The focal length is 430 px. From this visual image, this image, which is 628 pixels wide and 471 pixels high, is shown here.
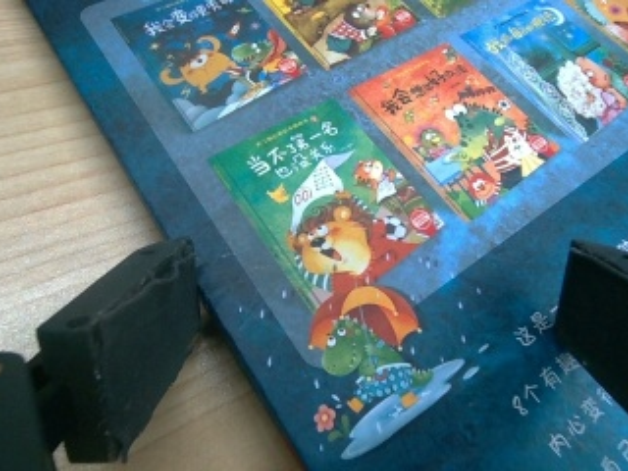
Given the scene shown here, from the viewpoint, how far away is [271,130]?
0.382ft

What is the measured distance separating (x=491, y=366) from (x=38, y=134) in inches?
5.23

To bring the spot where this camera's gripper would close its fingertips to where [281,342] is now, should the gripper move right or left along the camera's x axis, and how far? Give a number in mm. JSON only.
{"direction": "left", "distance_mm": 23}

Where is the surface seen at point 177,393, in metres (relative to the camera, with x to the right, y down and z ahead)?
(-0.030, 0.035, 0.096)

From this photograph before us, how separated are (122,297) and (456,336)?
69 millimetres

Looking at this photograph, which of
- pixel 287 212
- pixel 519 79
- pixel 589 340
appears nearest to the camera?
pixel 589 340

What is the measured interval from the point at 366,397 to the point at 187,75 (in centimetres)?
9.9

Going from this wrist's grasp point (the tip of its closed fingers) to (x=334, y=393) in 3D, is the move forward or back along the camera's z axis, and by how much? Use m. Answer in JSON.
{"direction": "back", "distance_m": 0.023}

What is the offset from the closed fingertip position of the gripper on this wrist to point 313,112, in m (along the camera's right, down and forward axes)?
(-0.017, -0.041, 0.008)

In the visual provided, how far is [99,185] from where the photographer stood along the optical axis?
0.118 metres

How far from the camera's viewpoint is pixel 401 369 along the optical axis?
91 millimetres

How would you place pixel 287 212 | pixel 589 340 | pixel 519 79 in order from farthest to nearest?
pixel 519 79, pixel 287 212, pixel 589 340

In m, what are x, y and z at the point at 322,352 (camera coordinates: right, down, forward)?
(0.002, 0.025, 0.092)

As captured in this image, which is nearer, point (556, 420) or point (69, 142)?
point (556, 420)

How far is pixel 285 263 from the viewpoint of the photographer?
100mm

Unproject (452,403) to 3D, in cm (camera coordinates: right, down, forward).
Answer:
(3.0, 3.6, 8.9)

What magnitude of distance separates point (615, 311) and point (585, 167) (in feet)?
0.198

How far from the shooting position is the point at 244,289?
97 mm

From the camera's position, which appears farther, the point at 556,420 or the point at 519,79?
the point at 519,79

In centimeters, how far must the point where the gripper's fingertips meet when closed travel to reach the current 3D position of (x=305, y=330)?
2.9

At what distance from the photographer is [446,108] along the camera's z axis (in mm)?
122

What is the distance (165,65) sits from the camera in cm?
12.5

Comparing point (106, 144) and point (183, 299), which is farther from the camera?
point (106, 144)

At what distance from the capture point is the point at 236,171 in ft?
0.362

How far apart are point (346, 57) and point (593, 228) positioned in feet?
0.275

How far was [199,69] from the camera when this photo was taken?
12.5 centimetres
